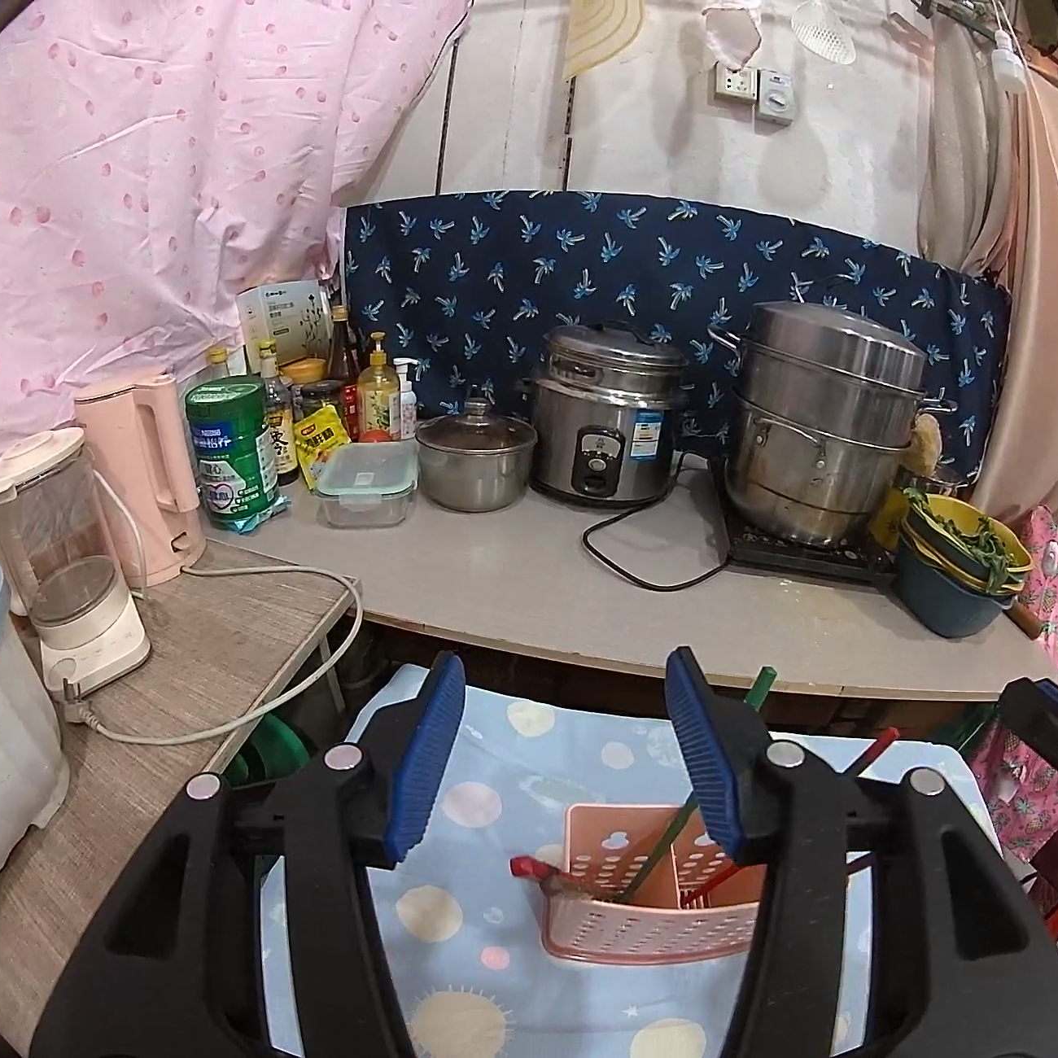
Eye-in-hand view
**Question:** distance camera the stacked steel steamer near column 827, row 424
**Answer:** About 57.2 cm.

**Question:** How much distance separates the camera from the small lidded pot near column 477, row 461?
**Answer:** I'd say 71.5 cm.

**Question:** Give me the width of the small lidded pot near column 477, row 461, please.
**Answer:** 17.5 cm, roughly.

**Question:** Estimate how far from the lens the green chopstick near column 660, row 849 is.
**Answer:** Roughly 23.9 cm from the viewpoint.

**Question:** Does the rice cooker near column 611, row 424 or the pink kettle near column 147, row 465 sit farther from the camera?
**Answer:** The rice cooker, it's more distant.

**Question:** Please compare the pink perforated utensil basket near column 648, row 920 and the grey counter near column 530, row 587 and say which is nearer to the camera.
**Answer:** the pink perforated utensil basket

